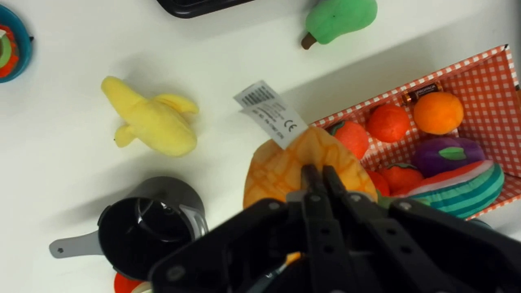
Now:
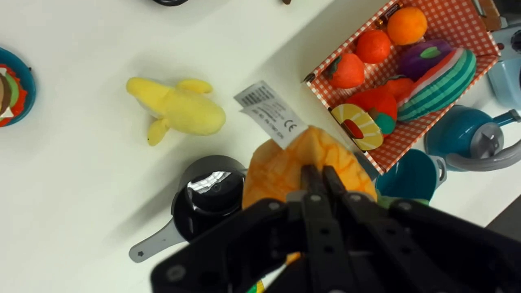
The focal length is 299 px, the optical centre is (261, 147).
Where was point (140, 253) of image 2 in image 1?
[60, 249]
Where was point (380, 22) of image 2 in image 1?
[408, 98]
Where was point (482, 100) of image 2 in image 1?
[514, 224]
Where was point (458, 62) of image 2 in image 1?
[477, 177]
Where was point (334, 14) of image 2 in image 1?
[357, 75]
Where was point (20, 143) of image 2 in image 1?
[0, 103]
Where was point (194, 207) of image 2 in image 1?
[140, 220]
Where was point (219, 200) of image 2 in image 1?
[168, 224]
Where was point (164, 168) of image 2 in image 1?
[124, 172]
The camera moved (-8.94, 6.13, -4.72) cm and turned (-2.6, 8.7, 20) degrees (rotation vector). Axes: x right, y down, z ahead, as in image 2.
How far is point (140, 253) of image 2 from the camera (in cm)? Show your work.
Same point in image 1: (60, 249)
Lens distortion: small
With the camera's turn undone = (60, 249) rotated by (2.6, -8.7, -20) degrees = (44, 321)
Disparity in x = 44 - 140 = -96 px
Pixels from centre = 44 - 261 = -217 px
Depth = (focal length * move right - pixels from centre * move ahead) / disparity = (299 * (-8.94) - (-217) * (-4.72)) / (-96) = (-2673.06 - 1024.24) / (-96) = -3697.3 / (-96) = 38.5 cm
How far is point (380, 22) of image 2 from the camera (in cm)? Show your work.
Same point in image 1: (408, 98)
Lens distortion: small
With the camera's turn undone = (408, 98) rotated by (2.6, -8.7, -20) degrees = (331, 49)
Disparity in x = 331 - 380 = -49 px
Pixels from centre = 331 - 261 = 70 px
Depth = (focal length * move right - pixels from centre * move ahead) / disparity = (299 * (-8.94) - 70 * (-4.72)) / (-49) = (-2673.06 - (-330.4)) / (-49) = -2342.66 / (-49) = 47.8 cm
